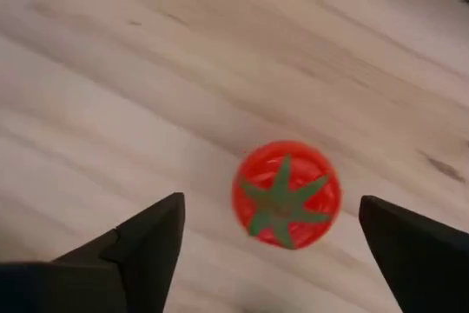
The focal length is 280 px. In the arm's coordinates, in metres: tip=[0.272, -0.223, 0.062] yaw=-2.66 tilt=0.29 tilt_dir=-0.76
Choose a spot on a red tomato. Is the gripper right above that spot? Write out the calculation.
Red tomato: at (261, 163)
Where the gripper would land: (271, 196)
Offset right in the picture ≈ -0.005 m
Offset up in the picture ≈ 0.014 m
Picture right, in the arm's axes = (cos(yaw), sin(yaw)) = (cos(-2.66), sin(-2.66)) = (-0.886, -0.463)
Picture up, in the arm's axes = (-sin(yaw), cos(yaw)) = (0.463, -0.886)
Move = offset right × picture right + offset up × picture up = -0.005 × (-0.886, -0.463) + 0.014 × (0.463, -0.886) = (0.011, -0.010) m
New position = tip + move = (0.272, -0.223) + (0.011, -0.010) = (0.283, -0.233) m
Length of the move = √(0.011² + (-0.010)²) = 0.015 m
Lined up (within 0.02 m)? 0.015 < 0.02, so yes
